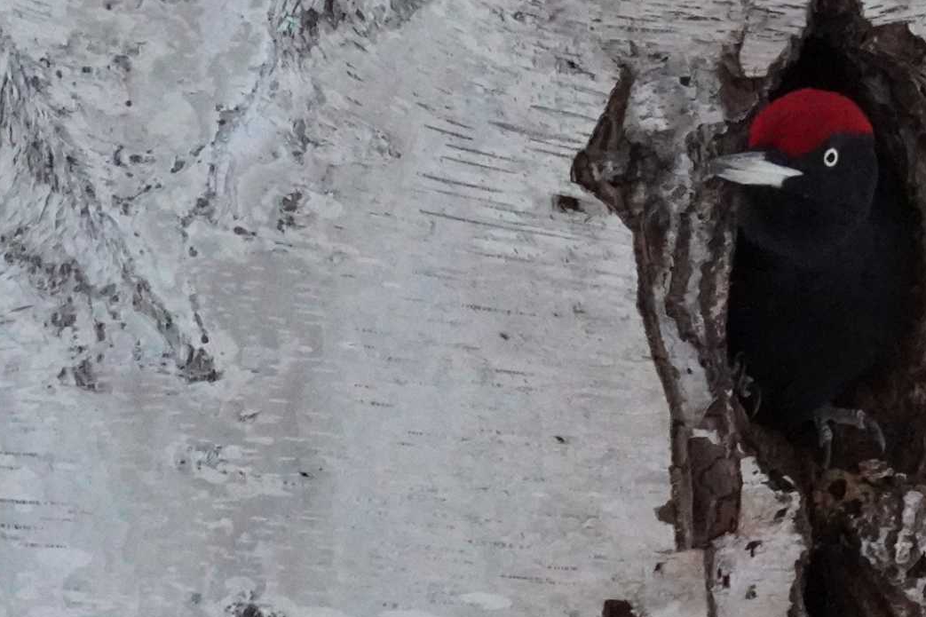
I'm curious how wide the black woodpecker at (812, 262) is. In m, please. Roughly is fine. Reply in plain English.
It measures about 0.1 m.

